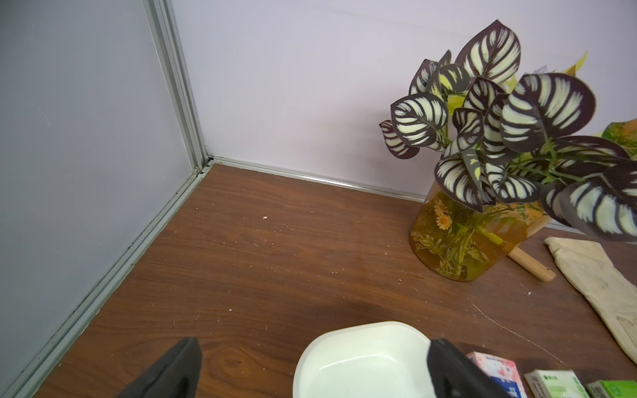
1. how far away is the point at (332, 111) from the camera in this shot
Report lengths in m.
In camera coordinates, the point at (332, 111) has a depth of 0.471 m.
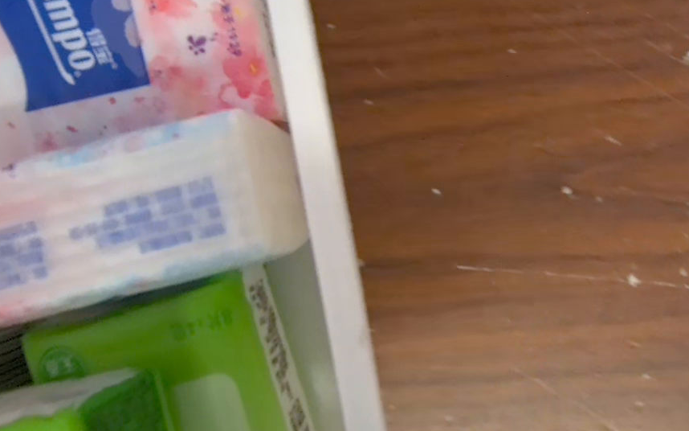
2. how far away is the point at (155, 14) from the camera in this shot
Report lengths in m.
In camera coordinates, the point at (155, 14) has a depth of 0.116 m.
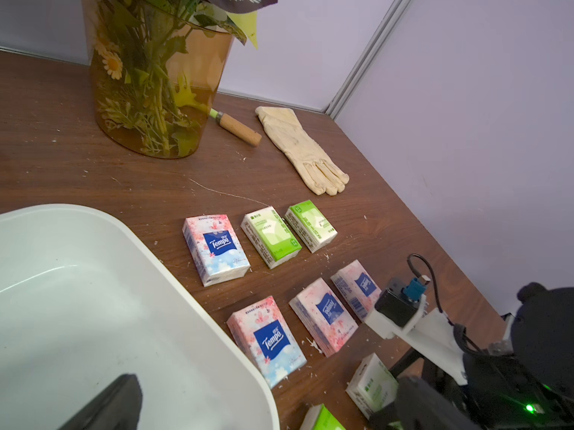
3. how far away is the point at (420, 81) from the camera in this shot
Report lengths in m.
In camera coordinates, the point at (420, 81) has a depth of 0.736 m.
